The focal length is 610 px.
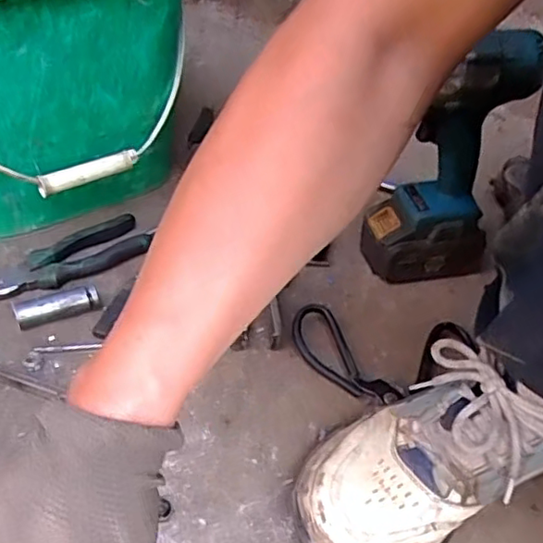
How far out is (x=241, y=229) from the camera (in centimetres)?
26.6

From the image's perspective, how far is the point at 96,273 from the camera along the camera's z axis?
0.62 m

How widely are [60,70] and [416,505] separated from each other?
48.1 cm

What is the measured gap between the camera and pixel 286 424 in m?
0.53

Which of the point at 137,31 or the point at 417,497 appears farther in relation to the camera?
the point at 137,31

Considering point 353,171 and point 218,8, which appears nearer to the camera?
point 353,171

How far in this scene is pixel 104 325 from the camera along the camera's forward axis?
556mm

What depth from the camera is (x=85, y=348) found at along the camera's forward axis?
553mm

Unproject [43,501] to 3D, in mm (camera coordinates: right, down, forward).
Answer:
(-84, 85, 209)

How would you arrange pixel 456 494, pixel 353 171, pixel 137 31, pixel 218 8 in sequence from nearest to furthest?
pixel 353 171, pixel 456 494, pixel 137 31, pixel 218 8

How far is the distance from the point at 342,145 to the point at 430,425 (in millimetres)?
259

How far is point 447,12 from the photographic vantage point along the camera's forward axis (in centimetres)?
27.2

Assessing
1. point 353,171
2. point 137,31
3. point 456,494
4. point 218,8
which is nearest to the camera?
point 353,171

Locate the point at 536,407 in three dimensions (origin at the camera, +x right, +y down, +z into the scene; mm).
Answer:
(172, 91, 422)

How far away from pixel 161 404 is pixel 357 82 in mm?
163

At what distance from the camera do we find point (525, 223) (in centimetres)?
30.9

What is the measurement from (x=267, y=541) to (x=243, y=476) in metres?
0.06

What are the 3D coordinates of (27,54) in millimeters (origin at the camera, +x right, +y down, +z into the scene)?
(-221, -194, 530)

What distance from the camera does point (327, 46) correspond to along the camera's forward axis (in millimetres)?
273

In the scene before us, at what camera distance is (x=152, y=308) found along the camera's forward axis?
250mm

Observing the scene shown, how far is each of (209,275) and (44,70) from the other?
0.40 meters

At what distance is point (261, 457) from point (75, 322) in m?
0.23

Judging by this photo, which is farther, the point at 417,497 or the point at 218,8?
the point at 218,8
